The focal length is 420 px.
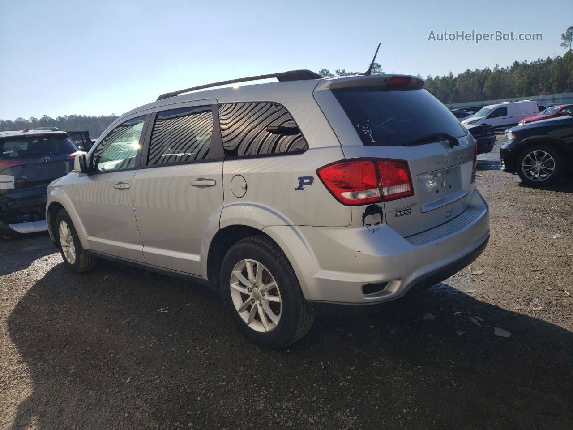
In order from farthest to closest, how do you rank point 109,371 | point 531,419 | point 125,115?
point 125,115 → point 109,371 → point 531,419

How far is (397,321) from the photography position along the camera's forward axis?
3.24 meters

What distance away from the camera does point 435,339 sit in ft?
9.68

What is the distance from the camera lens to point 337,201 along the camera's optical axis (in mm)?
2395

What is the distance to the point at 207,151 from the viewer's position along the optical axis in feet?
10.4

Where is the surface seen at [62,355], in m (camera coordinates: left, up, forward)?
(1.66, -1.04, 3.15)

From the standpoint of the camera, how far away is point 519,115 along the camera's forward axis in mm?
23953

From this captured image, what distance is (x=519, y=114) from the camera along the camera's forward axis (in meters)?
23.9

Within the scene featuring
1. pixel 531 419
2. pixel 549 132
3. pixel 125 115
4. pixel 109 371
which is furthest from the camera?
pixel 549 132

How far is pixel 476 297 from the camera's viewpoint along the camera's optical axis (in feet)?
11.8

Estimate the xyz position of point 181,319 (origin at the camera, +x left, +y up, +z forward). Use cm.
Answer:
(89, -89, 361)

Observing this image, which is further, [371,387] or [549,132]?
[549,132]

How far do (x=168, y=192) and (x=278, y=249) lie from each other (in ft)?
3.89

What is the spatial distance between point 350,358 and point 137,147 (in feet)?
8.42

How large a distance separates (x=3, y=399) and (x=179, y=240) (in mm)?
1523

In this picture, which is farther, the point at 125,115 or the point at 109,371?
the point at 125,115

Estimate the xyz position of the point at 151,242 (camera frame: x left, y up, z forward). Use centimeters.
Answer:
(118, -24, 370)

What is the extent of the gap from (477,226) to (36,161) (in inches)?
272

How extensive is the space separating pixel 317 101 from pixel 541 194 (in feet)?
20.8

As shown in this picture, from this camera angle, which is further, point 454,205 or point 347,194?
point 454,205

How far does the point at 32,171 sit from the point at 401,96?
642cm

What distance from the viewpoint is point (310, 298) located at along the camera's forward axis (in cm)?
260

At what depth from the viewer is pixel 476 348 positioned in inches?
110
